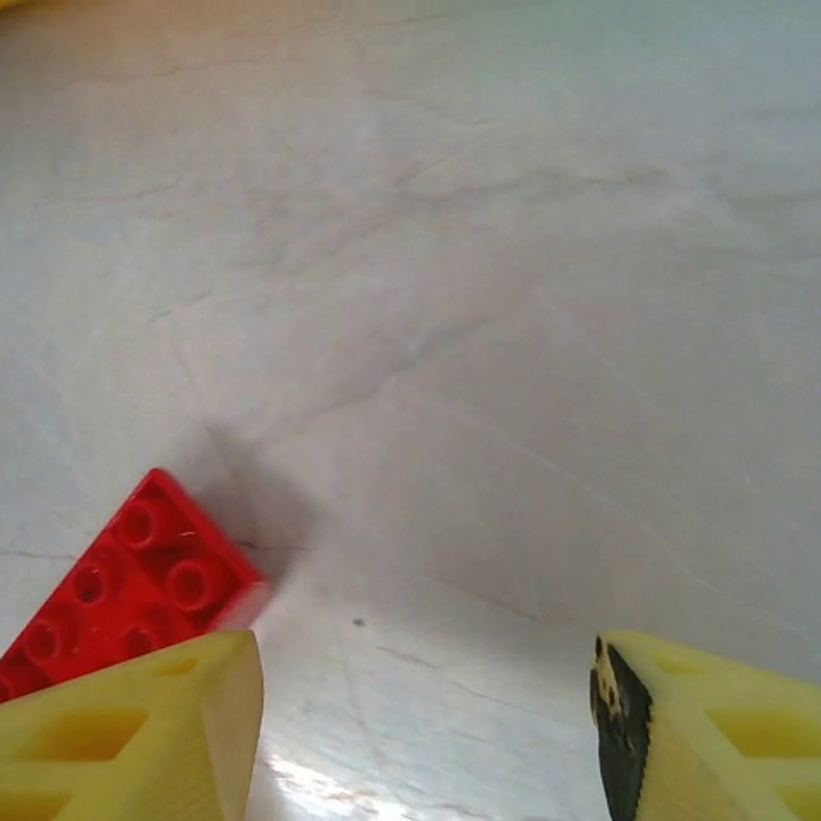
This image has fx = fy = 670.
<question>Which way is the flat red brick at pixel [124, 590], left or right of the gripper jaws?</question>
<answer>For the flat red brick at pixel [124, 590], it's left.</answer>
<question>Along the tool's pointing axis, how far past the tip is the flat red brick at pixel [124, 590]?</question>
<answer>Estimated 1.3 inches.</answer>
